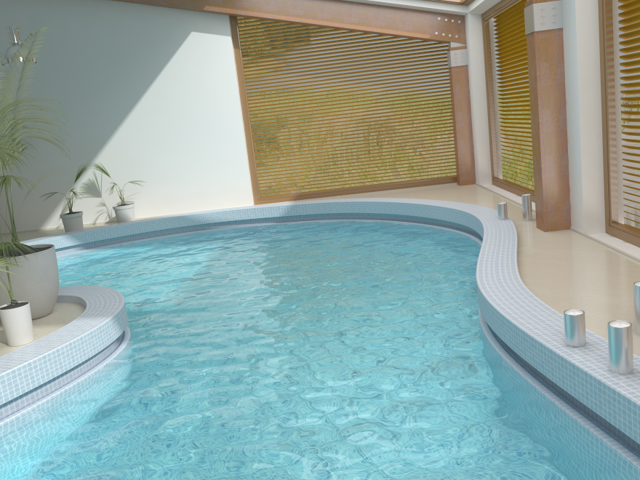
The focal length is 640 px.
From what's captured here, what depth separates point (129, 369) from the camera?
5192 millimetres

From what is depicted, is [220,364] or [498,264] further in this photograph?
[498,264]

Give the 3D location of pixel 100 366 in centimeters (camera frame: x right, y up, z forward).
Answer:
(-183, -106, 532)

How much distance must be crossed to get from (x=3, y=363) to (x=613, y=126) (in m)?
6.03

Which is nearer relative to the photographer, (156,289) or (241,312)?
(241,312)

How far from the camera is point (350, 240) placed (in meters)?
9.55

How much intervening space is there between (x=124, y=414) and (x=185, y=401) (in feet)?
1.36

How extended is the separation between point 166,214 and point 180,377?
831 centimetres

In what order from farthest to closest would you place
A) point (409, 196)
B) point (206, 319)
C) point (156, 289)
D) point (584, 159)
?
1. point (409, 196)
2. point (156, 289)
3. point (584, 159)
4. point (206, 319)

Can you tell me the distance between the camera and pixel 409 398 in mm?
4129

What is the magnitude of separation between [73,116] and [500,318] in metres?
10.4

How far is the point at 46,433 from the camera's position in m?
4.19

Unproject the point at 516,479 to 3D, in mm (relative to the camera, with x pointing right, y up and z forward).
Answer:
(945, -1156, 3142)

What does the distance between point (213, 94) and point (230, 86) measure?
0.35 metres

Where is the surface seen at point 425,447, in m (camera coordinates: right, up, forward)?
(0.57, -1.13, 3.52)

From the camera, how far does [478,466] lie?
329 cm

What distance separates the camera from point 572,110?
273 inches

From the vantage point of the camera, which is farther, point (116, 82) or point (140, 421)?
point (116, 82)

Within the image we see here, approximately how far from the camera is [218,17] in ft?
39.7

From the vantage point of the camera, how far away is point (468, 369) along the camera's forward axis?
4.49 meters

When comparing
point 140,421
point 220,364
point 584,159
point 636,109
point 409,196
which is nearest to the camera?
point 140,421

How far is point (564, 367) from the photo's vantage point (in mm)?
3688

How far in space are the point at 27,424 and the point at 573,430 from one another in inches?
137
